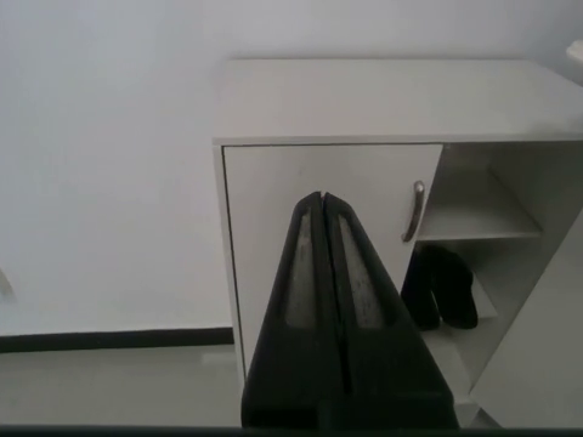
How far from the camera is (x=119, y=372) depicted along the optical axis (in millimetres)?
987

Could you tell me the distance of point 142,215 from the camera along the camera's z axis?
2.570 feet

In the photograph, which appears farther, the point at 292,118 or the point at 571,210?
the point at 571,210

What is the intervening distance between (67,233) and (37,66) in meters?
0.336

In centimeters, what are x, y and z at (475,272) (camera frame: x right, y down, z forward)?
(38.3, 11.3, 82.4)

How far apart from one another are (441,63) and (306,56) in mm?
210

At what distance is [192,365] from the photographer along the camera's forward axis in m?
1.003

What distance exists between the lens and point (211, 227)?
808 mm

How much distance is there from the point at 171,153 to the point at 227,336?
0.533 m

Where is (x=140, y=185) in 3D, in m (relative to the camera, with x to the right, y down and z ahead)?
(-0.283, -0.063, 0.740)

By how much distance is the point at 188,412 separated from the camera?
3.042ft

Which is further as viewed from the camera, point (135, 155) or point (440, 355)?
point (440, 355)

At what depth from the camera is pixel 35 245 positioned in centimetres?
81.2

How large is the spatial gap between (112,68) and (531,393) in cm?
89.5

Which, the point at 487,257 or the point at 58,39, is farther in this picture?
the point at 487,257

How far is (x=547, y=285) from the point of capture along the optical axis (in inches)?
23.67

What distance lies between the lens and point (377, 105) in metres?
0.473

